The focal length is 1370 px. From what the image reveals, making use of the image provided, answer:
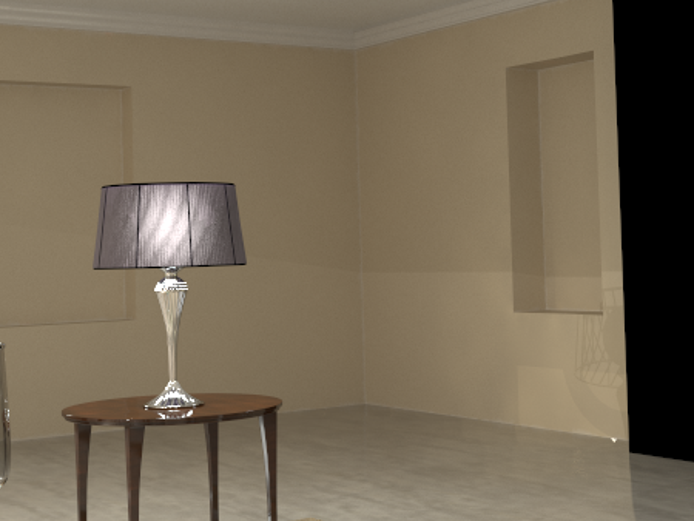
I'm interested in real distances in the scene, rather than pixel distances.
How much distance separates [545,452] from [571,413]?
0.68 metres

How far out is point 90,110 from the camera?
7.84 metres

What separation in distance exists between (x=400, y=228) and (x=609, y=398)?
6.53ft

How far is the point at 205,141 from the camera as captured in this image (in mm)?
8074

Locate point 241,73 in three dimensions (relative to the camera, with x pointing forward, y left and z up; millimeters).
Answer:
(8210, 637, 1131)

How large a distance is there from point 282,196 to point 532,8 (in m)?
2.04

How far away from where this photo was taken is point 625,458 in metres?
6.16

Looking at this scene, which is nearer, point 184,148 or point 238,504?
point 238,504

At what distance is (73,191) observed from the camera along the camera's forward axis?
779 cm

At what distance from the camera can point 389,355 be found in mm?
8429

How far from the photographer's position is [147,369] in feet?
25.8

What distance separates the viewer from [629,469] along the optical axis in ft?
19.3

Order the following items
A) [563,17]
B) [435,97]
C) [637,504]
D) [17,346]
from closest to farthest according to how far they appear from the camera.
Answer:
[637,504]
[563,17]
[17,346]
[435,97]

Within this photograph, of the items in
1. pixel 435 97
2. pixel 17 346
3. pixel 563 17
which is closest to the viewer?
pixel 563 17

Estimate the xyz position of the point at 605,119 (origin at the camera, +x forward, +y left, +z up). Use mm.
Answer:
(6760, -1291, 705)

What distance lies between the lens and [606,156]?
266 inches

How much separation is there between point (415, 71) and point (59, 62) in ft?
6.80

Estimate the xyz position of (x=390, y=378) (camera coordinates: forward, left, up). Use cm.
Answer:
(843, -27, -72)

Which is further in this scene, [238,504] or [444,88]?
[444,88]

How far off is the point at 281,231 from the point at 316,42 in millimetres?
1209

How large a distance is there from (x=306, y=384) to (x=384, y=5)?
237 cm

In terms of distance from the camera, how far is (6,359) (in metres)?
7.43
